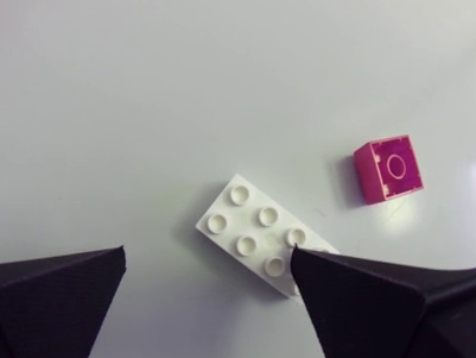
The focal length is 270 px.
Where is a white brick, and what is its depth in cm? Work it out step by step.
Location: (253, 223)
Edges: (245, 267), (287, 212)
Span in pixels = √((287 − 245)² + (267 − 212)²) = 69 px
Physical span ≈ 3.1 cm
Depth = focal length × physical span ÷ span in pixels = 270 × 3.1 ÷ 69 = 12.1 cm
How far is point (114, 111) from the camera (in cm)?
15.3
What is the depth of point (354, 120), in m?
0.143
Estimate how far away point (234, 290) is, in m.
0.131
